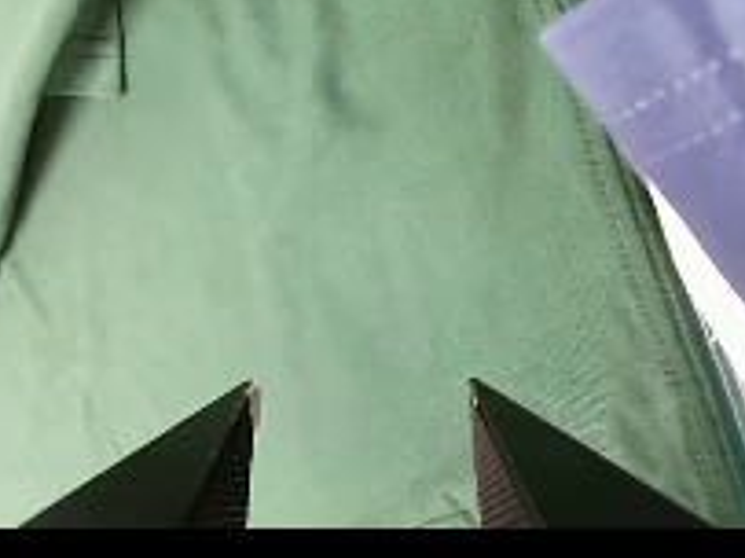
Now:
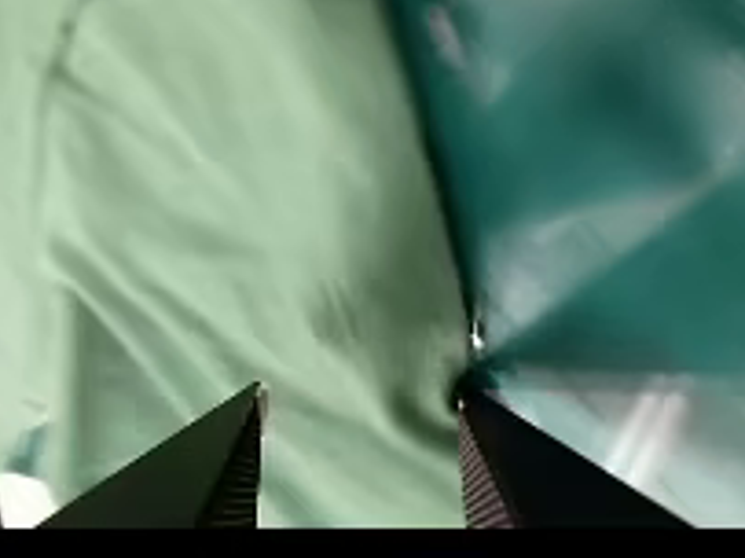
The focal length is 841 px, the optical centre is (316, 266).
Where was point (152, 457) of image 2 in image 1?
on the gripper
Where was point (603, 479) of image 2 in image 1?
on the gripper
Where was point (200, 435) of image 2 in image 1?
on the gripper
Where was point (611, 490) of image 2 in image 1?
on the gripper
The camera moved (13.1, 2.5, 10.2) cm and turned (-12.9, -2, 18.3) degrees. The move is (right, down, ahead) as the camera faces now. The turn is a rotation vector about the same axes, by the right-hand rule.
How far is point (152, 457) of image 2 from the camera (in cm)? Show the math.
In image 1: it moves with the camera, so can't triangulate
Estimated depth ≈ 12.9 cm
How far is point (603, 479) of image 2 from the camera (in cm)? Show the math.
In image 1: it moves with the camera, so can't triangulate
Estimated depth ≈ 11.8 cm
